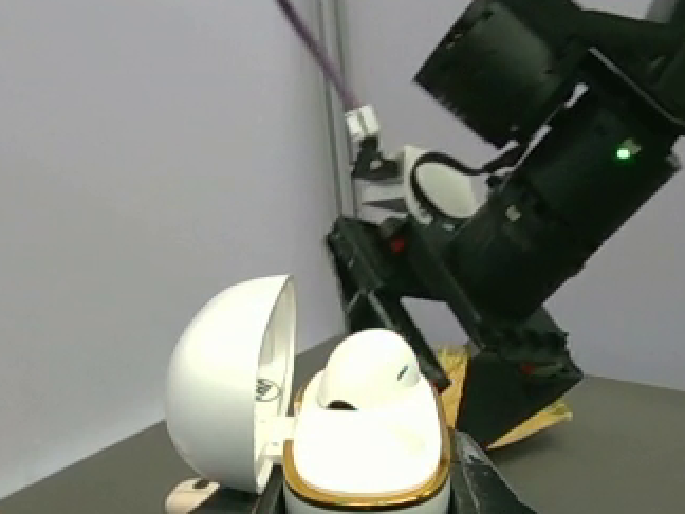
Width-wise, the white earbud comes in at 1.6 cm.
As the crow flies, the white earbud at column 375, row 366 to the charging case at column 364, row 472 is 2.2 cm.
